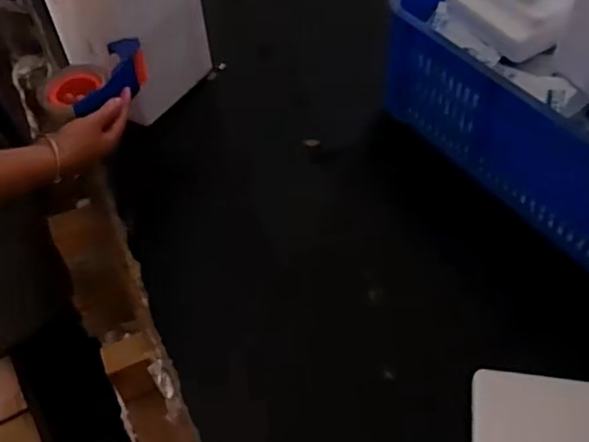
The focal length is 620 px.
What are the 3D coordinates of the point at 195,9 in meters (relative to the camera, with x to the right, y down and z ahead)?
(-0.153, -0.323, 0.954)

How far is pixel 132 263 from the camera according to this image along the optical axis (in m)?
0.811

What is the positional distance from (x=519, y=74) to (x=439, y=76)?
0.099 m

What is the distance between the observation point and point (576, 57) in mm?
738

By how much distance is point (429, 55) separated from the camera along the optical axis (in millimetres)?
826

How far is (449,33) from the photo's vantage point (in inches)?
33.50

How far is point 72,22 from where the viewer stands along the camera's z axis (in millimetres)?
881

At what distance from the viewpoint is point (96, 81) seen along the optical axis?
82.1cm

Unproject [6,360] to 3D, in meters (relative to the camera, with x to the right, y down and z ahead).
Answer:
(-0.489, 0.236, 1.044)

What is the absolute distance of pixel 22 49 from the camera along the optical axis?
1.302m

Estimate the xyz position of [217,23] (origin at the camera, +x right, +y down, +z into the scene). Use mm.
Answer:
(-207, -528, 1672)

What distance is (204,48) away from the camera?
1.013 meters

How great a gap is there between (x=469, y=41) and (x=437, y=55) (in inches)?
2.23

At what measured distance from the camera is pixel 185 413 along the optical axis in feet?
2.251
